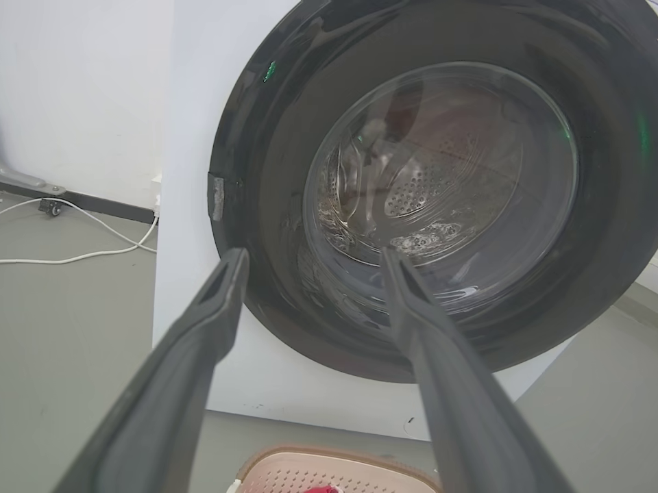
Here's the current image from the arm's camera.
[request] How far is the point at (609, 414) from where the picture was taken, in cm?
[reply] approximately 87.3 cm
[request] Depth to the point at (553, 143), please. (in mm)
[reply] approximately 359 mm
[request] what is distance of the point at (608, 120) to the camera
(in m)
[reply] approximately 0.324 m
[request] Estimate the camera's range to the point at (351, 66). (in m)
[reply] approximately 0.303 m
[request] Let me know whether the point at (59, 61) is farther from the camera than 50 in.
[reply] no
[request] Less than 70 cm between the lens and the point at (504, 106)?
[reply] yes
